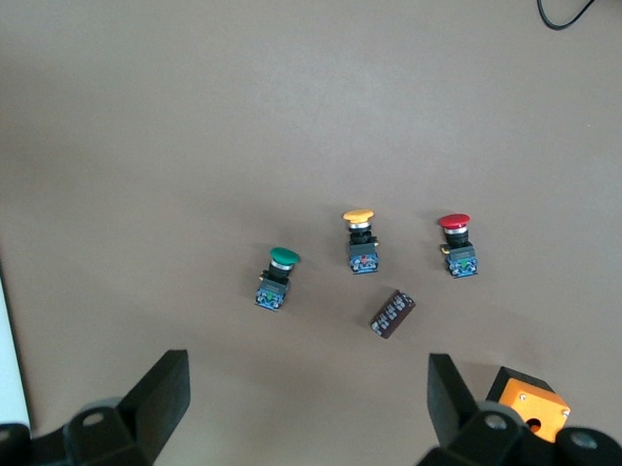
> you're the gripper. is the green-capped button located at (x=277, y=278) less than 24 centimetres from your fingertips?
No.
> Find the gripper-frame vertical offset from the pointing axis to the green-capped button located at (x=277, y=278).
6.5 centimetres down.
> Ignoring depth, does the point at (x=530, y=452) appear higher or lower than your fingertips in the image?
Lower.
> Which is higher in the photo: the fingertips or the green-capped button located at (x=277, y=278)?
The green-capped button located at (x=277, y=278).
